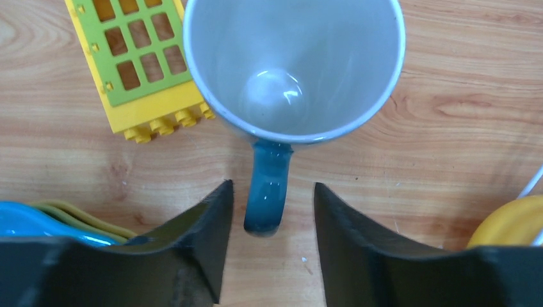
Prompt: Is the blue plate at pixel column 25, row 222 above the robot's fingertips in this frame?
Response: no

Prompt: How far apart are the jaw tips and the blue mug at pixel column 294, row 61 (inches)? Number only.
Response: 3.2

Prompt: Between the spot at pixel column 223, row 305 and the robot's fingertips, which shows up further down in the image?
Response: the spot at pixel column 223, row 305

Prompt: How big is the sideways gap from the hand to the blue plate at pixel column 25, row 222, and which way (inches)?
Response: 4.8 to the left

